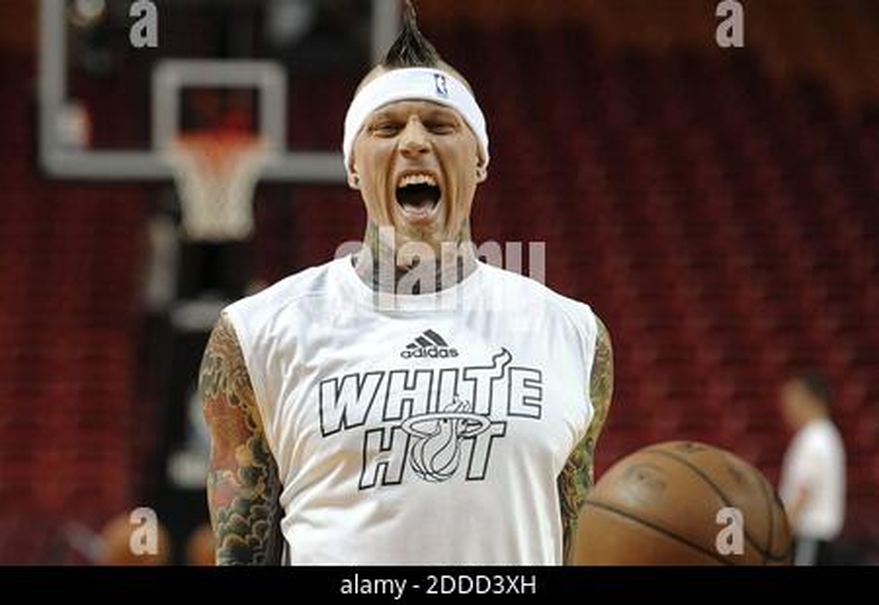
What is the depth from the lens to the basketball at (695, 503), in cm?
593.4
